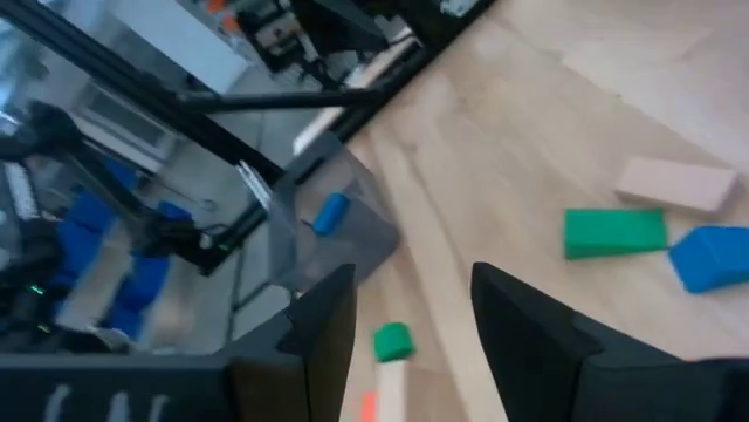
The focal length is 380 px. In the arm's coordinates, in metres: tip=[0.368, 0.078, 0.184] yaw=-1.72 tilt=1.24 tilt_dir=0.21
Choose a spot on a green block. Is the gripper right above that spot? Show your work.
Green block: at (604, 232)
Spot straight below the gripper: (641, 408)
Error right in the image ≈ 0.025 m, after correcting for the viewing angle (in raw pixels, the point is left of the landing spot)
Error up in the image ≈ 0.101 m
Image right, in the arm's axes = (cos(yaw), sin(yaw)) = (cos(-1.72), sin(-1.72)) = (-0.149, -0.989)
Image up, in the arm's axes = (-sin(yaw), cos(yaw)) = (0.989, -0.149)
Move = error right · image right + error up · image up = 0.025 · (-0.149, -0.989) + 0.101 · (0.989, -0.149) = (0.096, -0.040) m
Goal = tip + move = (0.368, 0.078) + (0.096, -0.040) = (0.464, 0.038) m
Distance to move = √(0.096² + (-0.040)²) = 0.104 m
Lined up (within 0.02 m)? 0.104 ≥ 0.02, so no
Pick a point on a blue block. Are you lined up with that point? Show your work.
Blue block: at (708, 257)
Spot straight below the gripper: (641, 408)
Error right in the image ≈ 0.066 m
Error up in the image ≈ 0.060 m
Image right, in the arm's axes = (cos(yaw), sin(yaw)) = (cos(-1.72), sin(-1.72)) = (-0.149, -0.989)
Image up, in the arm's axes = (-sin(yaw), cos(yaw)) = (0.989, -0.149)
Move = error right · image right + error up · image up = 0.066 · (-0.149, -0.989) + 0.060 · (0.989, -0.149) = (0.050, -0.074) m
Goal = tip + move = (0.368, 0.078) + (0.050, -0.074) = (0.418, 0.004) m
Distance to move = √(0.050² + (-0.074)²) = 0.089 m
Lined up (within 0.02 m)? 0.089 ≥ 0.02, so no
